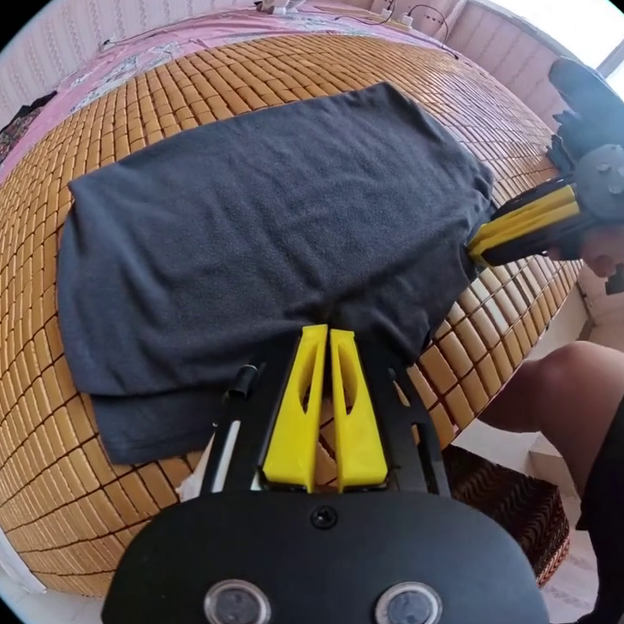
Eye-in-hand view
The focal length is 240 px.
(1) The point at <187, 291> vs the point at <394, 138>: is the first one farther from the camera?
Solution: No
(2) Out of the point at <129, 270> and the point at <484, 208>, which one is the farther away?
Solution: The point at <484, 208>
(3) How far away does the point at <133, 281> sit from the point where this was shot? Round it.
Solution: Around 0.20m
